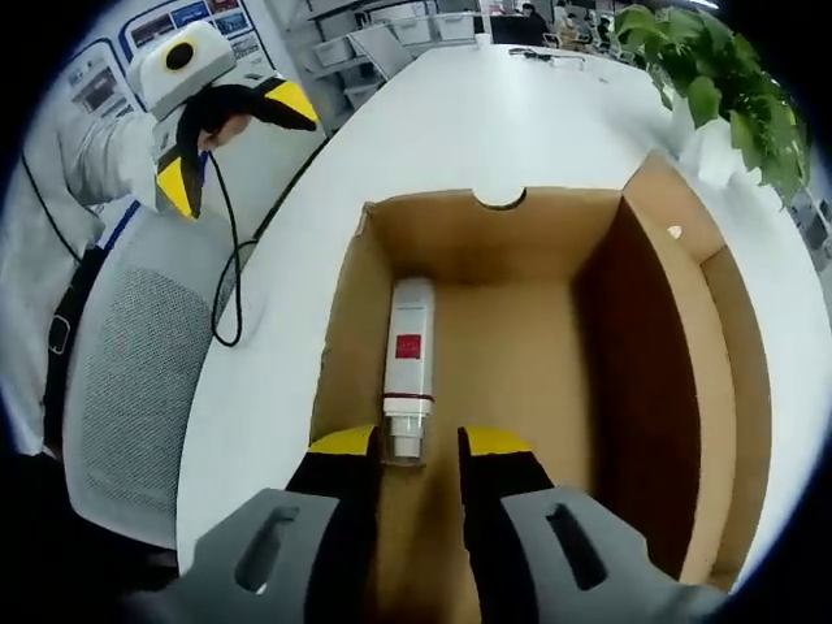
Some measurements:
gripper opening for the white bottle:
2.7 cm
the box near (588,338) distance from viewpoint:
16.4 cm
